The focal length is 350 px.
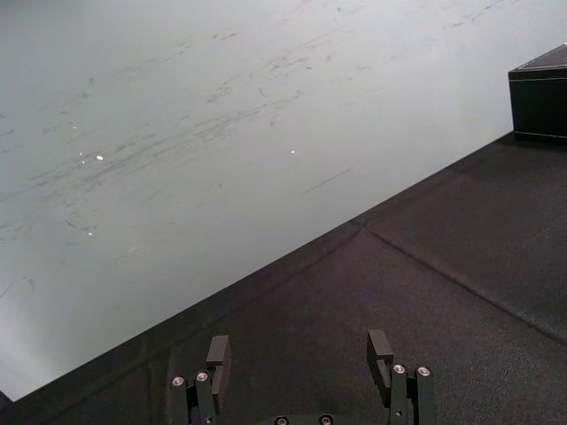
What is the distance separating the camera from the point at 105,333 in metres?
0.654

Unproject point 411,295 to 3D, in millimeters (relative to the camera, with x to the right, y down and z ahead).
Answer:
(135, 90, 380)

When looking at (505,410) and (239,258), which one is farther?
(239,258)

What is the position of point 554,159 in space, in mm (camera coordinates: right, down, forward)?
(362, -72, 471)

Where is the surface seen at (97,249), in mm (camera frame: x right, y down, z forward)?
(-332, 64, 615)

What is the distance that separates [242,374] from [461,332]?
0.754ft

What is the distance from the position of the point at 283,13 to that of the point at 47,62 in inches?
15.08

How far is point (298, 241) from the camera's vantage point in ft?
2.294

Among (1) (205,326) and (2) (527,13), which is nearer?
(1) (205,326)

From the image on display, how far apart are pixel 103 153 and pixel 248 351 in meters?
0.402

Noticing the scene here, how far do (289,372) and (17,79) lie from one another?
0.591 meters

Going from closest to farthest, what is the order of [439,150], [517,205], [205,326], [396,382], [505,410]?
[396,382] → [505,410] → [517,205] → [205,326] → [439,150]

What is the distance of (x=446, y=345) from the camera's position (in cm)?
29.6

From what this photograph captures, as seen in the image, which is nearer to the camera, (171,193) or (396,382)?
(396,382)

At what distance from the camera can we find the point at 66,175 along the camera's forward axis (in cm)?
57.6

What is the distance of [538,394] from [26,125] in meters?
0.710

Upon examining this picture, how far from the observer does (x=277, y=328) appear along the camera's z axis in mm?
436

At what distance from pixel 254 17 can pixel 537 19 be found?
0.589 metres

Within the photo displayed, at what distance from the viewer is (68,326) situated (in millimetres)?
641

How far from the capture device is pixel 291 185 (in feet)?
2.187

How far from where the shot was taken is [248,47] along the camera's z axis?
0.583 metres

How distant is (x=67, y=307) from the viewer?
63.3 cm

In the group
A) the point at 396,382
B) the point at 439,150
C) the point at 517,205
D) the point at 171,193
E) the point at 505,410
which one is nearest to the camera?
the point at 396,382
